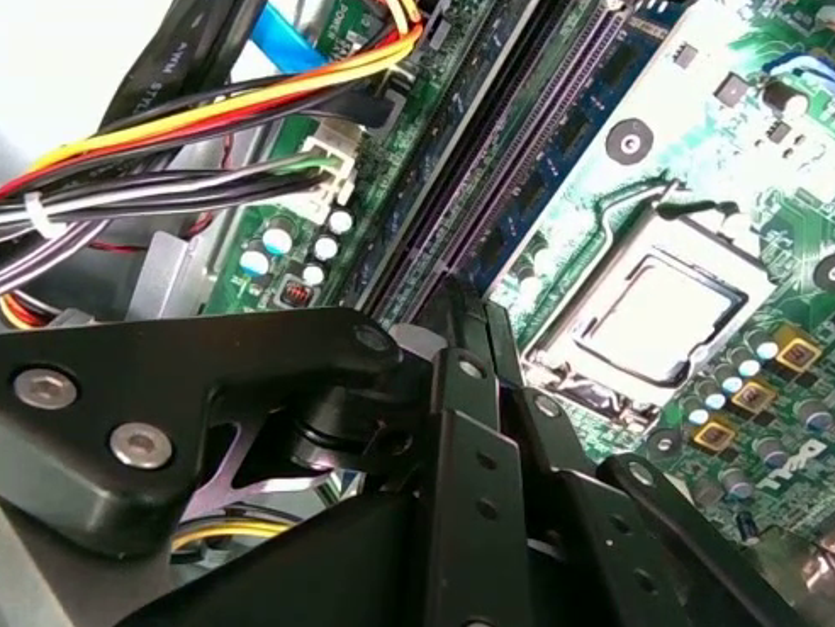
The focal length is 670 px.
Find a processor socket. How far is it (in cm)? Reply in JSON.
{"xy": [659, 306], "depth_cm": 19.4}
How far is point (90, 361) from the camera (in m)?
0.080
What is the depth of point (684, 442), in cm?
23.0
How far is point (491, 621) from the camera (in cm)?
6.7
